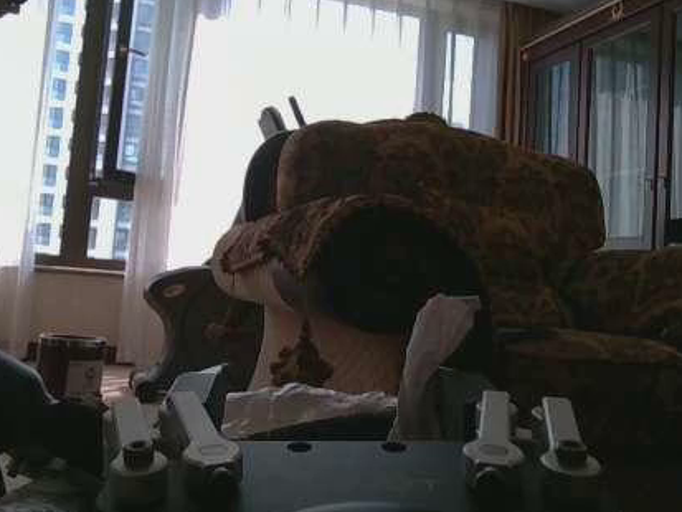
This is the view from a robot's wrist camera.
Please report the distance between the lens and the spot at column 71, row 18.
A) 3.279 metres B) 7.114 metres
A
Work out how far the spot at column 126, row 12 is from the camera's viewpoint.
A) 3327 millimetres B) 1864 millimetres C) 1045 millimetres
A
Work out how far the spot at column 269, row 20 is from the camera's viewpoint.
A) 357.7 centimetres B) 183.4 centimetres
A
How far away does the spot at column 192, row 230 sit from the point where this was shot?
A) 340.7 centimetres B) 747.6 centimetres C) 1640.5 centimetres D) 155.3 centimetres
A
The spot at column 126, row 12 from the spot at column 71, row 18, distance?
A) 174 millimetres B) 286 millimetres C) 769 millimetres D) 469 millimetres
B
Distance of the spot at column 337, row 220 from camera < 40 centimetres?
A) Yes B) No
B
